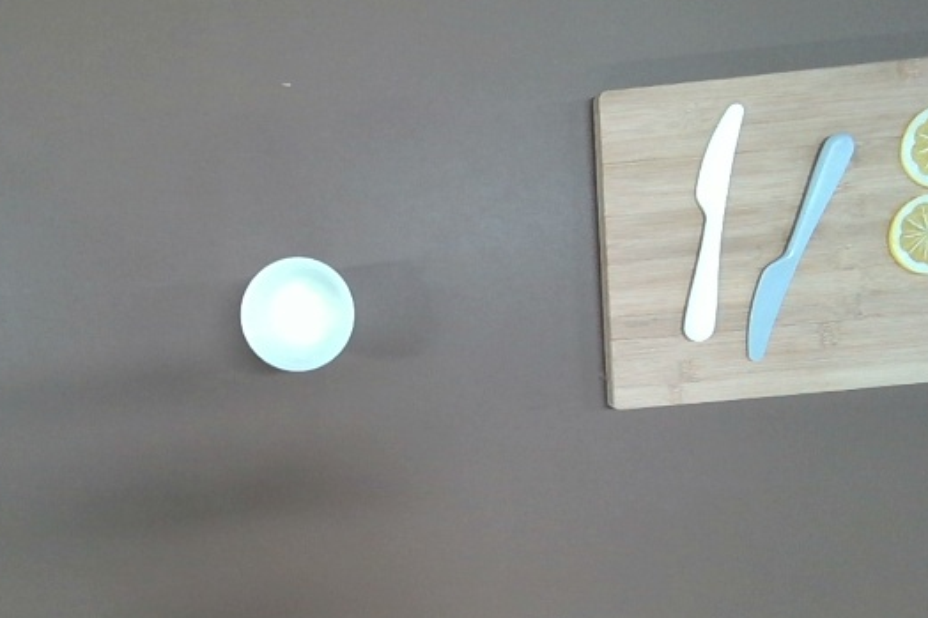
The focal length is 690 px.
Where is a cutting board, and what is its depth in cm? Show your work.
Pixel: (856, 326)
Edges: (760, 77), (784, 393)
Apparent span = √((784 − 760)² + (393 − 77)²) = 317 px
True span ≈ 23.6 cm
Depth = focal length × true span / apparent span = 690 × 23.6 / 317 = 51.4 cm
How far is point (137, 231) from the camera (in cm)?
53.1
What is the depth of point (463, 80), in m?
0.51
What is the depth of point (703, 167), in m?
0.50
